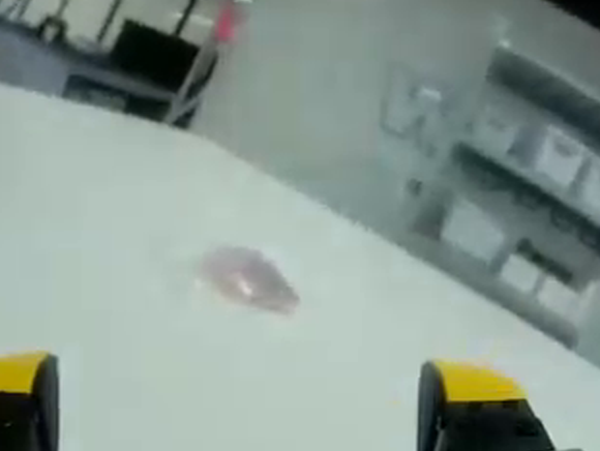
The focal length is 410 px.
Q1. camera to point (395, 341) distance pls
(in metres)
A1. The depth of point (395, 341) is 0.44 metres.

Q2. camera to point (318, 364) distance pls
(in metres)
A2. The depth of point (318, 364) is 0.31 metres.

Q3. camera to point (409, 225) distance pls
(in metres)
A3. The depth of point (409, 225) is 2.62 metres.

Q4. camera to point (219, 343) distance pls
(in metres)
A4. The depth of point (219, 343) is 0.27 metres.

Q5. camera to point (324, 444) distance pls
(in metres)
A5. The depth of point (324, 444) is 0.22 metres.

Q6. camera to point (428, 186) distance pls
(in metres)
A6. The depth of point (428, 186) is 2.57 metres.

